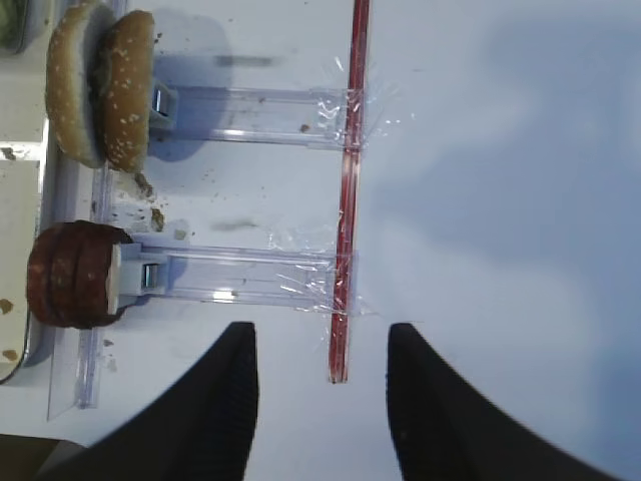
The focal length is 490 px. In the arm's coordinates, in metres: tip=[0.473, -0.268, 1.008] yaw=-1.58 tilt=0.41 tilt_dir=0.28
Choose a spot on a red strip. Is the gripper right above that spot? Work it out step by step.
Red strip: at (339, 338)
Where the gripper would land: (359, 280)
Gap right in the picture ~ -0.014 m
Gap up in the picture ~ -0.037 m
Picture right, in the arm's axes = (cos(yaw), sin(yaw)) = (cos(-1.58), sin(-1.58)) = (-0.009, -1.000)
Picture up, in the arm's axes = (-sin(yaw), cos(yaw)) = (1.000, -0.009)
Move = gap right * picture right + gap up * picture up = -0.014 * (-0.009, -1.000) + (-0.037) * (1.000, -0.009) = (-0.037, 0.014) m
Goal = tip + move = (0.473, -0.268) + (-0.037, 0.014) = (0.436, -0.254) m
Distance to move = sqrt((-0.037)**2 + 0.014**2) = 0.040 m
Lined up (within 0.02 m)? 0.040 >= 0.02, so no
